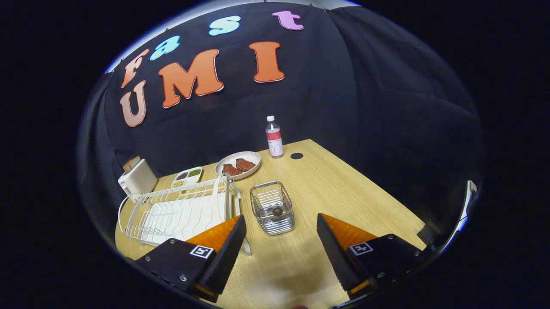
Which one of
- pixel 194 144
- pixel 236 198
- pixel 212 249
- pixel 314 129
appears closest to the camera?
pixel 212 249

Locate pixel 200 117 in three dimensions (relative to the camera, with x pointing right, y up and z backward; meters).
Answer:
(-0.388, 0.244, -0.589)

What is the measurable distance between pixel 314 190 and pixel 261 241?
0.211m

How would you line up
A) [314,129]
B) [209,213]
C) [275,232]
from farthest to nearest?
[314,129] → [209,213] → [275,232]

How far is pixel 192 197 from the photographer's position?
0.401m

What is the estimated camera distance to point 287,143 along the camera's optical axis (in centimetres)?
77.2

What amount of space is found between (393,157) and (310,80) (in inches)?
25.22

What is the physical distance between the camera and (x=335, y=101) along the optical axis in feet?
2.157

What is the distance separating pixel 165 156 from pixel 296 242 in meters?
0.832

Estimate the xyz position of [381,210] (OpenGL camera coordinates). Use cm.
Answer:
(24.5, -13.8, -24.8)

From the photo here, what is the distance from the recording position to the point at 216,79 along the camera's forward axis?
0.513 m

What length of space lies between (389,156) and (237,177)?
29.69 inches

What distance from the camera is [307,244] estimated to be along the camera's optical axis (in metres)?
0.231

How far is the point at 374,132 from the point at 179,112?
103.1 centimetres

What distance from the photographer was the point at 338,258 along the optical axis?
6.6cm

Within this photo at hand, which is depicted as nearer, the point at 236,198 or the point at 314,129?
the point at 236,198

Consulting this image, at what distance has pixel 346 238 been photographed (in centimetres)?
8.3

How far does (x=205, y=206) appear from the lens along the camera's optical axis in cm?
36.1

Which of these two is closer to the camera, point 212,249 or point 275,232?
point 212,249

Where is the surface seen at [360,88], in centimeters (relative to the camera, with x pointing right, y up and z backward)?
(43.7, 43.9, -56.1)

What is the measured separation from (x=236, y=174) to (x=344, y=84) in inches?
28.94

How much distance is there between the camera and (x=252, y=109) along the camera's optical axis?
639 millimetres

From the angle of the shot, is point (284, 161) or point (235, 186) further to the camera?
point (284, 161)
